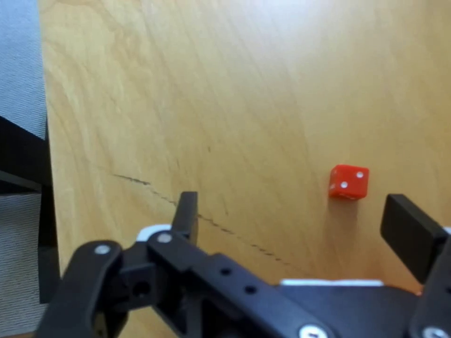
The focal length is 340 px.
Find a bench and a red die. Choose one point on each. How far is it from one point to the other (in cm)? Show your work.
Bench: at (223, 117), depth: about 19.6 cm
Red die: at (349, 182), depth: about 17.0 cm
Gap across the image: about 7.2 cm
Depth gap = 19.6 - 17.0 = 2.6 cm
Straight-line distance = sqrt(gap across the image^2 + depth gap^2) = sqrt(7.2^2 + 2.6^2) = 7.7 cm
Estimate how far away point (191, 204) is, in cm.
14.2
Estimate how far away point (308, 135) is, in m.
0.191
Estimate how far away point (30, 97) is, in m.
1.044
